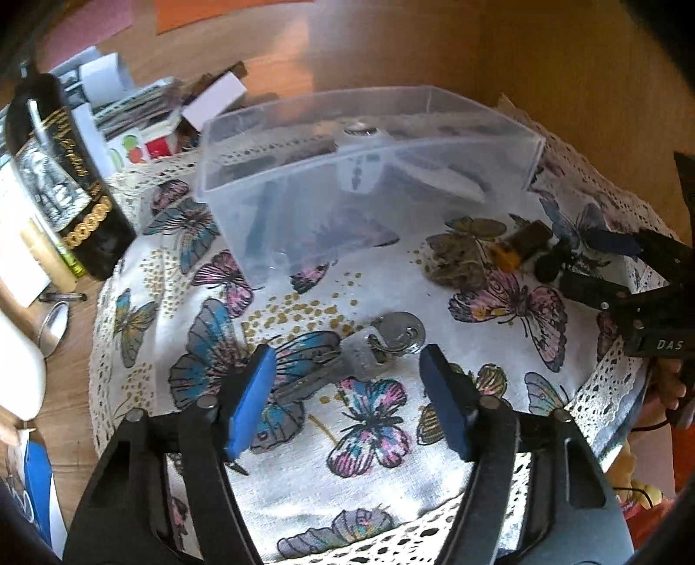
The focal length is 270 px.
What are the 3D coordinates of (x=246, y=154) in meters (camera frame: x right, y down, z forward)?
(-0.106, -0.133, 0.245)

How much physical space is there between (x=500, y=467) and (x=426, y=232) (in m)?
0.159

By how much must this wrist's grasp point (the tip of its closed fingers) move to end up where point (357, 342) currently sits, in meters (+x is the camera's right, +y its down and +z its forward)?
(0.005, -0.004, 0.002)

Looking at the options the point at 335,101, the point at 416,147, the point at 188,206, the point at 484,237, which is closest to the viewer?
the point at 416,147

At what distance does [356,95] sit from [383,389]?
0.262 m

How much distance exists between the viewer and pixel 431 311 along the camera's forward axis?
0.471ft

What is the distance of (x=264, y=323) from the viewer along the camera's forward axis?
5.48 inches

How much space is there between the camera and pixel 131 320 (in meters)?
0.140

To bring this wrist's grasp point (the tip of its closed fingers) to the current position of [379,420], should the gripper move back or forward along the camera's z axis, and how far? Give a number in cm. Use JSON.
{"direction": "back", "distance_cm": 2.2}

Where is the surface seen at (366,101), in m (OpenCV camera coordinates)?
(0.020, -0.188, 0.235)

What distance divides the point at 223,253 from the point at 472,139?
0.179 m

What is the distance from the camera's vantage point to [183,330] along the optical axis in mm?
135

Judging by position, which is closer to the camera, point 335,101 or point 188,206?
point 188,206

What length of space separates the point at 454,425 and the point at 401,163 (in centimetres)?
12.1

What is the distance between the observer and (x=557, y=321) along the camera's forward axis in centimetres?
13.3

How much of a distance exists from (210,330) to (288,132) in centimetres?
22.8

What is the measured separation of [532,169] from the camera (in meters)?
0.178

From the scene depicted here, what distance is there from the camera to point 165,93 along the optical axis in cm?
15.6

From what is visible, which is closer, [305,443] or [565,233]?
[305,443]

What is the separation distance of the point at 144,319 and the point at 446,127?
34.0 centimetres

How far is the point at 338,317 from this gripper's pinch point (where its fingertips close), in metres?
0.019

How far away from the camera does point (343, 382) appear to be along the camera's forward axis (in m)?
0.121

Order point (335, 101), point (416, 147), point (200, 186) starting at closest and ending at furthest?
point (200, 186), point (416, 147), point (335, 101)

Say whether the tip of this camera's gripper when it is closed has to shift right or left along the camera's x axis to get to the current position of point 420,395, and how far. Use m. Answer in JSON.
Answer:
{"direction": "right", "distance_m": 0.035}

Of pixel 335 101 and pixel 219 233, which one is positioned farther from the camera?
pixel 335 101

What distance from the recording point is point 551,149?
29.2 cm

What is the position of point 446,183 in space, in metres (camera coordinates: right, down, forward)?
(0.064, -0.063, 0.157)
